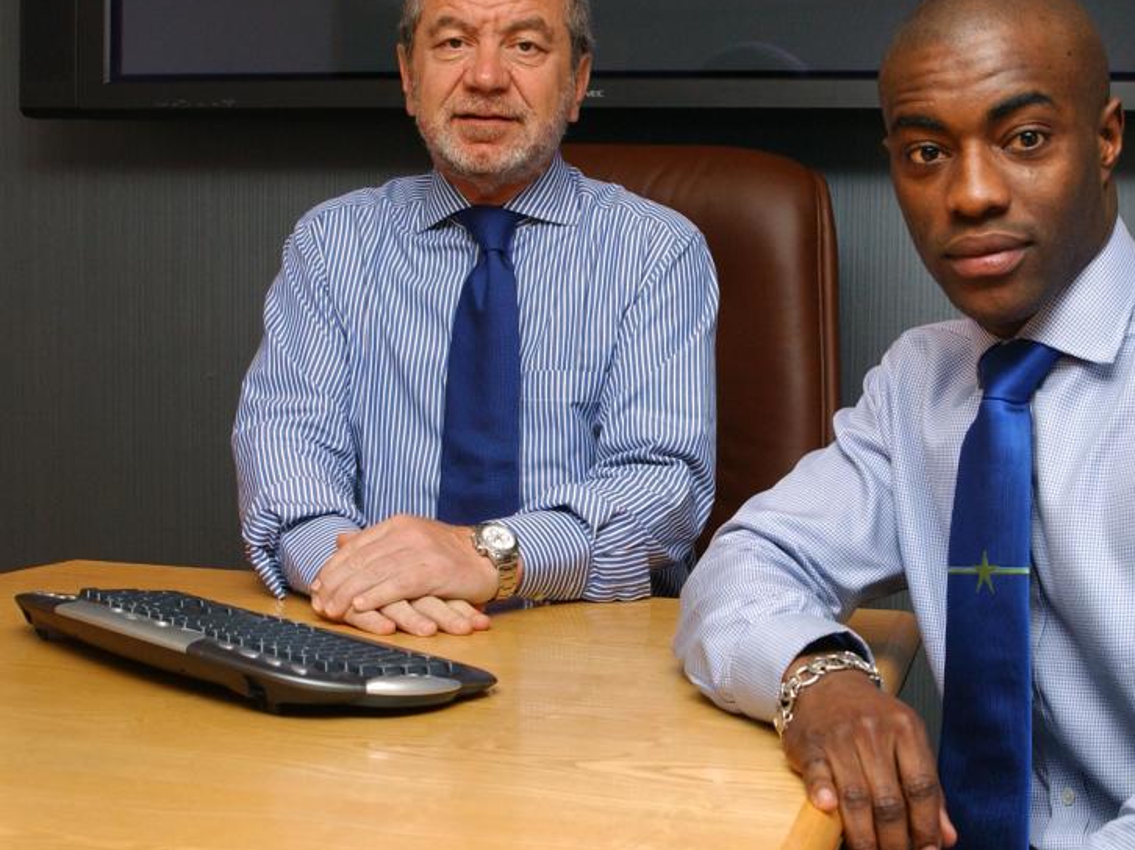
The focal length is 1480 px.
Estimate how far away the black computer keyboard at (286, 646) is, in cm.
98.9
